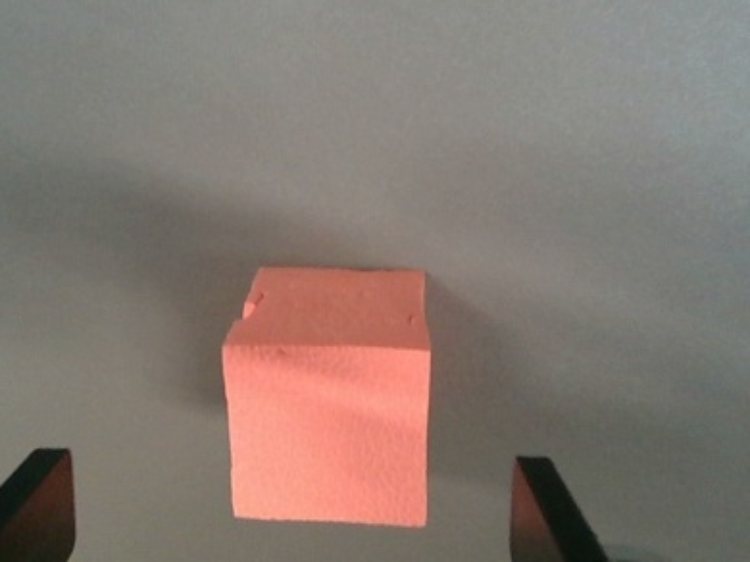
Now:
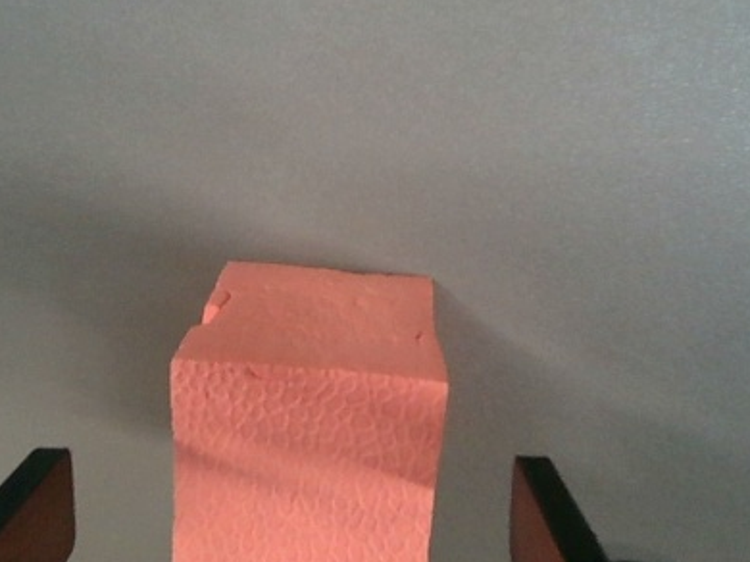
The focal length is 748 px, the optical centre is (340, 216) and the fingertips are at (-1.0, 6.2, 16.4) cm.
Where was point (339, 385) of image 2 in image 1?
[349, 358]
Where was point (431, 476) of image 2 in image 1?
[424, 422]
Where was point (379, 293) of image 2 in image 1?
[381, 286]
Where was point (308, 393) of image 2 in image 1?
[326, 365]
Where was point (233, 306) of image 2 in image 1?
[266, 303]
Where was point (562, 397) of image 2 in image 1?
[540, 362]
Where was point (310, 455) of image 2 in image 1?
[331, 412]
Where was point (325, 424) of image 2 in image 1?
[341, 388]
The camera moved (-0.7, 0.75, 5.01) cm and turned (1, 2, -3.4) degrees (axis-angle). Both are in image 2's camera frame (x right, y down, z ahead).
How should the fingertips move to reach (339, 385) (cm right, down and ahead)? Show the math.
In image 1: (349, 358)
Lens distortion: small
Without the rotation = (349, 358) rotated by (-1, -2, 3.4) degrees = (314, 371)
Parallax in x = 314 - 339 = -25 px
Pixels from centre = 314 - 340 = -26 px
Depth = (focal length · move right - pixels from centre · move ahead) / parallax = (748 · (-0.7) - (-26) · 5.01) / (-25) = (-523.6 - (-130.26)) / (-25) = -393.34 / (-25) = 15.7 cm
Right of the camera = (x - centre x) · depth / focal length = (339 - 340) · 15.7 / 748 = 0.0 cm
Down from the camera = (y - centre y) · depth / focal length = (385 - 216) · 15.7 / 748 = 3.5 cm
Offset = (right, down, depth) - fingertips = (0.0, 3.5, 15.7) - (-1.0, 6.2, 16.4) = (1.0, -2.7, -0.7) cm
Is that point where the fingertips would close? no
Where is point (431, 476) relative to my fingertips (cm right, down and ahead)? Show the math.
In image 1: (424, 422)
Lens distortion: small
Without the rotation = (424, 422) rotated by (-1, -2, 3.4) degrees = (385, 439)
Parallax in x = 385 - 431 = -46 px
Pixels from centre = 385 - 340 = 45 px
Depth = (focal length · move right - pixels from centre · move ahead) / parallax = (748 · (-0.7) - 45 · 5.01) / (-46) = (-523.6 - 225.45) / (-46) = -749.05 / (-46) = 16.3 cm
Right of the camera = (x - centre x) · depth / focal length = (431 - 340) · 16.3 / 748 = 2.0 cm
Down from the camera = (y - centre y) · depth / focal length = (476 - 216) · 16.3 / 748 = 5.7 cm
Offset = (right, down, depth) - fingertips = (2.0, 5.7, 16.3) - (-1.0, 6.2, 16.4) = (3.0, -0.5, -0.1) cm
Is that point where the fingertips would close? maybe
